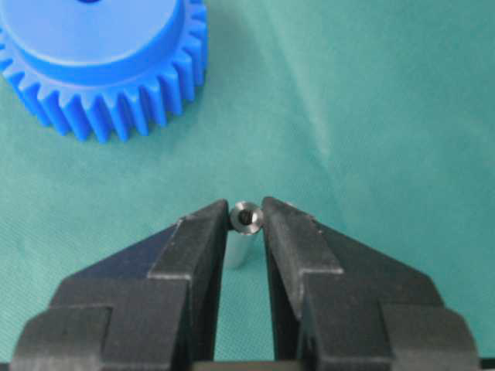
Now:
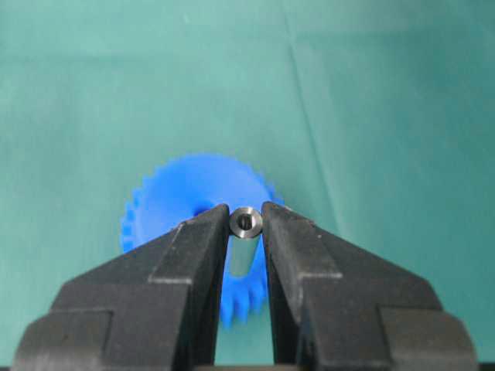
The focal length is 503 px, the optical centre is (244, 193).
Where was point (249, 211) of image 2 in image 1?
moved
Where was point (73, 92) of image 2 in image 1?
out of view
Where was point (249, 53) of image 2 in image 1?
out of view
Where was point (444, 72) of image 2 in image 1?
out of view
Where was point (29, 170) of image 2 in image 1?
out of view
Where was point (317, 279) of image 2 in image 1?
on the gripper
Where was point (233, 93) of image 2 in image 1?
out of view
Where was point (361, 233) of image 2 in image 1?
[287, 24]
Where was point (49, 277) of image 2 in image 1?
out of view
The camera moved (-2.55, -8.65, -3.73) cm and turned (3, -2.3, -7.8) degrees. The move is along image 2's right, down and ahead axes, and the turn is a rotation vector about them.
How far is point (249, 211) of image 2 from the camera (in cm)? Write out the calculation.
Match in image 1: it moved, so can't triangulate
Depth by eye ≈ 15.8 cm
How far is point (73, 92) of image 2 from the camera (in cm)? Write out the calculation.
Match in image 1: out of view, so can't triangulate
Depth by eye ≈ 30.7 cm
